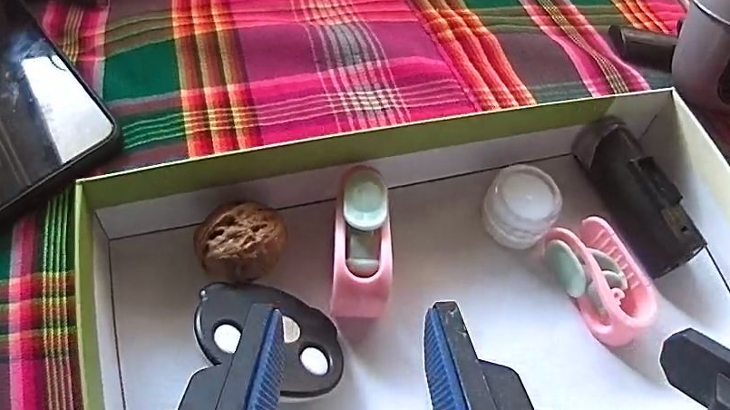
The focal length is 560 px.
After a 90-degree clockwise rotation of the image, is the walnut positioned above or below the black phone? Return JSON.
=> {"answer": "below"}
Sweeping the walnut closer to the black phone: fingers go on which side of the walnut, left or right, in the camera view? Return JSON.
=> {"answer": "right"}
